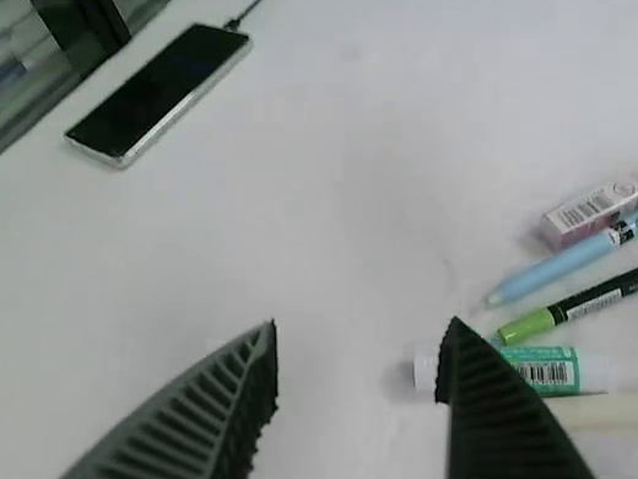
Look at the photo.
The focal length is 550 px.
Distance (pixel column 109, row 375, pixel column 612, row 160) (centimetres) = 30.0
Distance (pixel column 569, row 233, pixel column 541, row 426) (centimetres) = 21.0
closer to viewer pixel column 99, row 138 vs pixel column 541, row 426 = pixel column 541, row 426
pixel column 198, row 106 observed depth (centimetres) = 43.1
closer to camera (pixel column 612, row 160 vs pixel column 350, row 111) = pixel column 612, row 160
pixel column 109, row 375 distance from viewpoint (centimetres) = 30.2
